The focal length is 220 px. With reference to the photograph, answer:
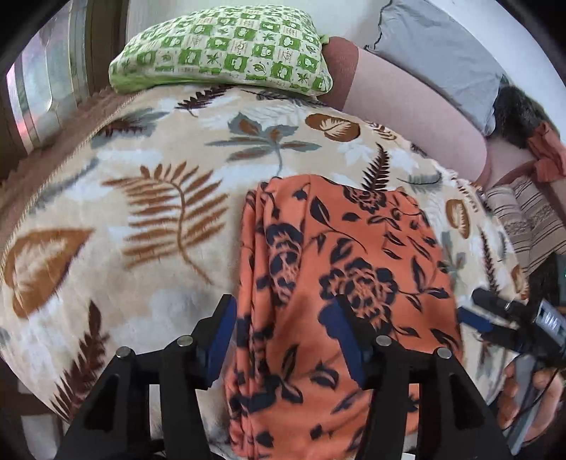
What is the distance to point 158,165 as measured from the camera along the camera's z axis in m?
0.231

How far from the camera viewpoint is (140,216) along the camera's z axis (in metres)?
0.188

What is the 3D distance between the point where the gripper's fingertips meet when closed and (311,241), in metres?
0.058

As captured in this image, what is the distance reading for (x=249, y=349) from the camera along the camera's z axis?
0.442ft

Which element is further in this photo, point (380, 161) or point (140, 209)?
point (380, 161)

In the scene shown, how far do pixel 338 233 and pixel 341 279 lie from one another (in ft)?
0.138

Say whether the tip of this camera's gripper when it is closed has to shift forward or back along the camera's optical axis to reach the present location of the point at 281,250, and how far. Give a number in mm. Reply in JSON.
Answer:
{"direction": "forward", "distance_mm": 32}

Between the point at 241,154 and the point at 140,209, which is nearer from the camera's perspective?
the point at 140,209

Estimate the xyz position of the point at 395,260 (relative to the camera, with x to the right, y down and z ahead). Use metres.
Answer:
(0.108, 0.017, 0.186)

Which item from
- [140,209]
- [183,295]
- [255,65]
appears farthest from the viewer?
[255,65]

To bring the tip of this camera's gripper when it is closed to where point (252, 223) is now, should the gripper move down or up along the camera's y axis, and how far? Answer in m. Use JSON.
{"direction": "up", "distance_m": 0.052}

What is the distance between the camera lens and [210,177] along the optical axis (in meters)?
0.240

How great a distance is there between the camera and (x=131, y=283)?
0.149m

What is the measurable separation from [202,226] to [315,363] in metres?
0.155

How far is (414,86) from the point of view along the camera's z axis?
45.0 centimetres

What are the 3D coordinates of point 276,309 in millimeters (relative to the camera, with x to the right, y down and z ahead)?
(-4, 46, 146)

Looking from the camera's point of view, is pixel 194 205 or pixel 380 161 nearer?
pixel 194 205

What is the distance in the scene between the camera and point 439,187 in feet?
1.411

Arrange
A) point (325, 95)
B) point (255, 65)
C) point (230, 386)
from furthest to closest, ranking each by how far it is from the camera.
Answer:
1. point (325, 95)
2. point (255, 65)
3. point (230, 386)

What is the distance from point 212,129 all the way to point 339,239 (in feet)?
0.856

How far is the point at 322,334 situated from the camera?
137 millimetres

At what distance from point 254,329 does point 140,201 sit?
0.592 ft

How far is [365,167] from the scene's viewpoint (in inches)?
14.04

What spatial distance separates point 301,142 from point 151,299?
1.040 feet

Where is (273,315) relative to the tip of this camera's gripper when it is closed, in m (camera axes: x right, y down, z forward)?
(-0.005, 0.016, 0.015)

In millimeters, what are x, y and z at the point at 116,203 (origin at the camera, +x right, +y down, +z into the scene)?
(-183, -44, 187)

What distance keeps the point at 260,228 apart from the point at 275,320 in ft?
0.249
